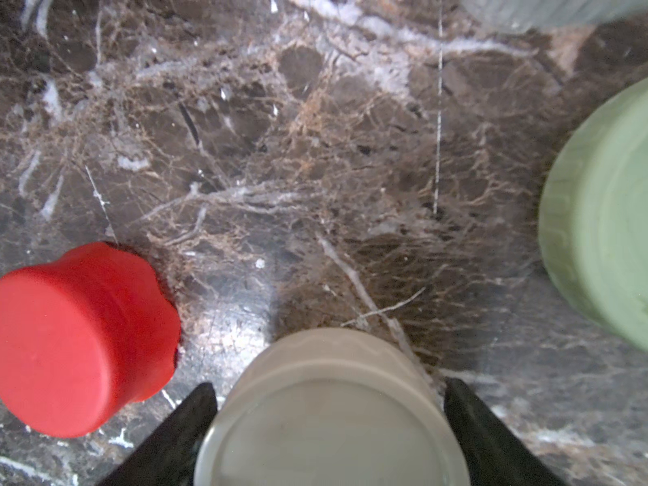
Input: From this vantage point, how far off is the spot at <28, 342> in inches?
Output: 4.1 inches
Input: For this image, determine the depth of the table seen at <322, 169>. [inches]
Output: 4.0 inches
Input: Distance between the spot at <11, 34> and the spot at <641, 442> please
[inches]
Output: 11.5 inches
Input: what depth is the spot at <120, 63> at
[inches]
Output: 4.4 inches
